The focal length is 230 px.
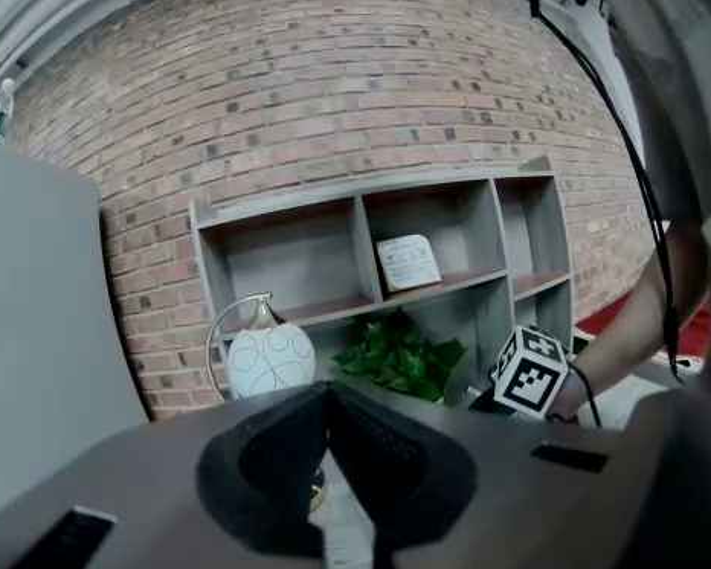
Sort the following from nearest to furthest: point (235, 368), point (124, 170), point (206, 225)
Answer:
point (235, 368) → point (206, 225) → point (124, 170)

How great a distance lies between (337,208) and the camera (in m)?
0.466

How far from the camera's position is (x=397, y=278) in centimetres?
49.8

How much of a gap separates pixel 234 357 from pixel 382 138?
608mm

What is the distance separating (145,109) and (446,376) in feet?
3.637

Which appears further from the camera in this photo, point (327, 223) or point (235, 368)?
point (327, 223)

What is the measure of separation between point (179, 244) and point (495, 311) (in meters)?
0.825

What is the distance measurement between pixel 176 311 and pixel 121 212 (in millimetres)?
344

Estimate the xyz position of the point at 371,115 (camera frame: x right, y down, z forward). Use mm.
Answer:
(55, -457, 534)

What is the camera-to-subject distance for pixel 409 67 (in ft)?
1.762

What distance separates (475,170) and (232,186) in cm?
67.9

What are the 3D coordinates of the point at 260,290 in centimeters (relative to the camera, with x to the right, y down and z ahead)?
(-22.6, 1.7, 51.7)

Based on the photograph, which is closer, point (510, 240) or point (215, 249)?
point (215, 249)

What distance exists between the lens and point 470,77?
0.575m

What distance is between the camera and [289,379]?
0.941 ft

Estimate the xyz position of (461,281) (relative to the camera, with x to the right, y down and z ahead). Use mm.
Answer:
(224, -5, 474)

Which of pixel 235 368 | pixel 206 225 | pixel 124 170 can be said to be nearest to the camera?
pixel 235 368

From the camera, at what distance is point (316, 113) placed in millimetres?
509

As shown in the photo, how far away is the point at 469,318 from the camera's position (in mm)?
628

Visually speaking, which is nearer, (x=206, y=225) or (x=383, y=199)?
(x=206, y=225)

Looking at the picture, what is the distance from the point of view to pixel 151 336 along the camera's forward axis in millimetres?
492

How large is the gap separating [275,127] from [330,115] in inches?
5.92

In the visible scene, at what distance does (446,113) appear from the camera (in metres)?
0.571
